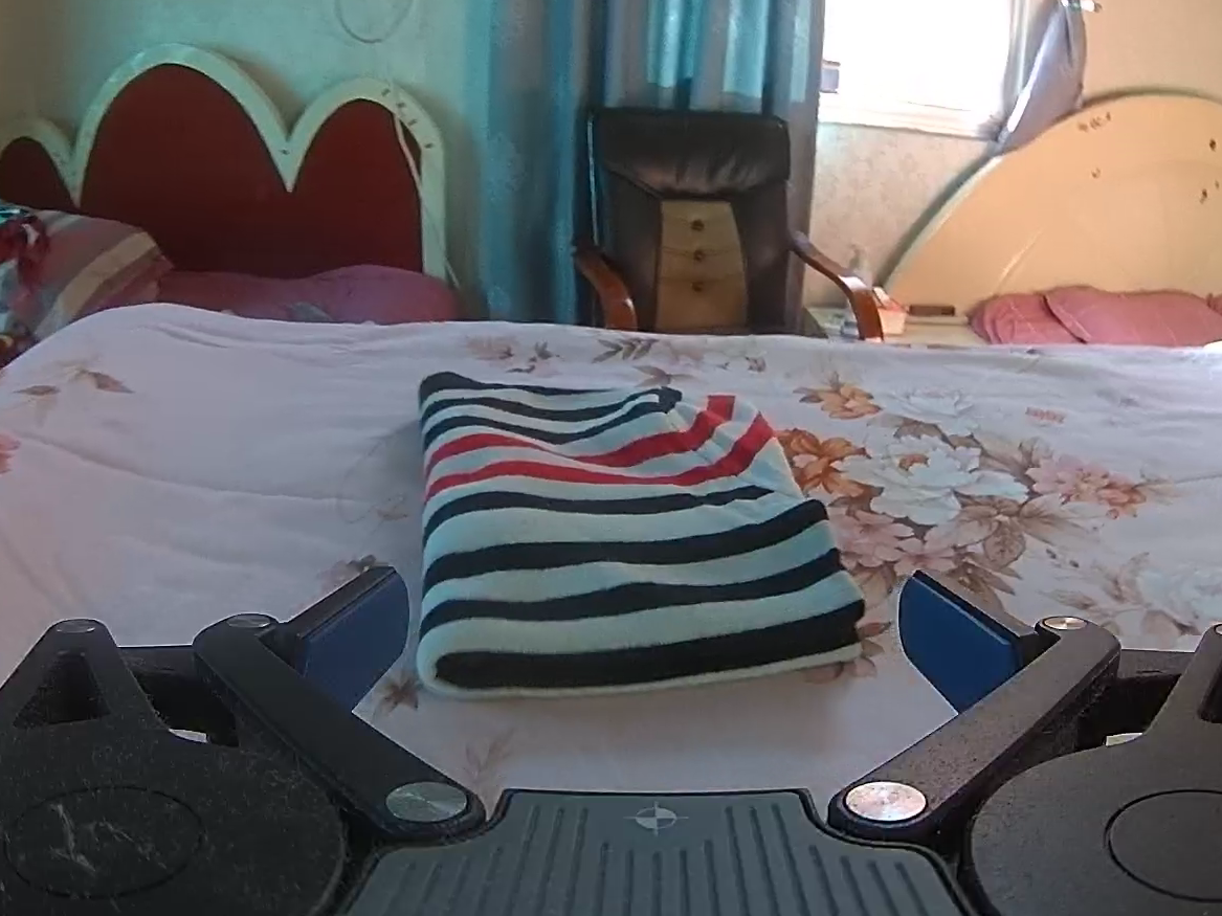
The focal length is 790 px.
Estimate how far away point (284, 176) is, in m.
1.691
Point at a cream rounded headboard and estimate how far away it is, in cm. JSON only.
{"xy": [1128, 208], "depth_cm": 194.6}
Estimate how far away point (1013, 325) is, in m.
1.916
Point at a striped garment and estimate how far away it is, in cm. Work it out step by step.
Position in the image: (625, 533)
Opposite edges: (422, 534), (834, 541)
Size in pixels = √((834 - 422)² + (541 - 534)²) = 412 px
Physical size ≈ 21.6 cm
Distance = focal length × physical size / size in pixels = 790 × 21.6 / 412 = 41.4 cm
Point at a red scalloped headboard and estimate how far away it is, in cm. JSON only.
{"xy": [238, 177], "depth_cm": 167.0}
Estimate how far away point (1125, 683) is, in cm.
8.2
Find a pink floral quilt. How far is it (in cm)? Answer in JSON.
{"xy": [133, 481], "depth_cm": 45.6}
